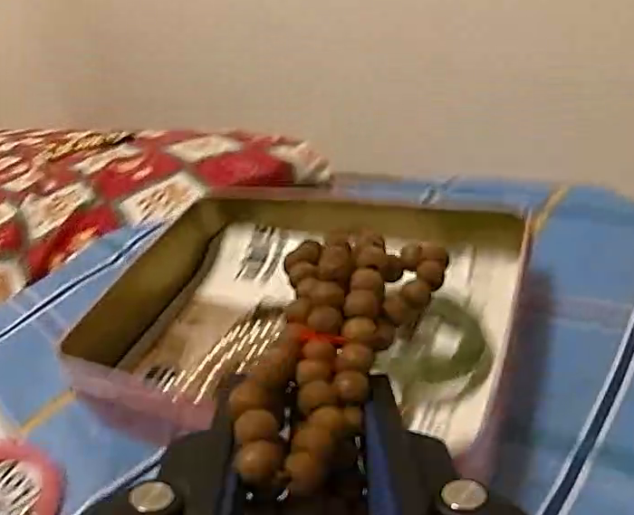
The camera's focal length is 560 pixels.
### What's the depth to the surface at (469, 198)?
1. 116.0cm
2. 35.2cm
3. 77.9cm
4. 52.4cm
2.

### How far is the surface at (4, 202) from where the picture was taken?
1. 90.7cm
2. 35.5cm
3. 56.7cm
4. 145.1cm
3.

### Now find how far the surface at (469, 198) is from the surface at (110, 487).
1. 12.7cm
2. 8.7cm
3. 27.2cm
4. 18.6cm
3.

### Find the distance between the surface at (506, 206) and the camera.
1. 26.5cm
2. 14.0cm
1.

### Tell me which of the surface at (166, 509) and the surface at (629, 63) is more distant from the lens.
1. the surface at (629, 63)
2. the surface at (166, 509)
1.

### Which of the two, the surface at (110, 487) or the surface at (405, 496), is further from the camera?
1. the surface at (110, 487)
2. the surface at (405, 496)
1.

